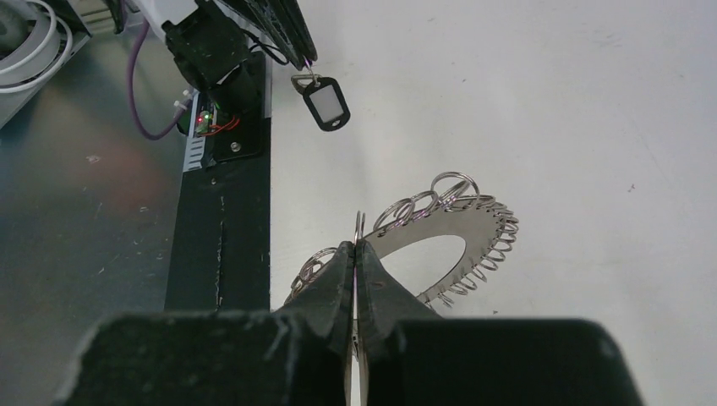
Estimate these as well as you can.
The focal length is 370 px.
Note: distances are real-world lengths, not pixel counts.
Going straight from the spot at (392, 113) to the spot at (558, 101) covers 0.206 m.
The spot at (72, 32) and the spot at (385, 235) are 0.771 m apart.
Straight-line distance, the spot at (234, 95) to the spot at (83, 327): 0.336 m.
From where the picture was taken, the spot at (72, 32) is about 0.641 m away.
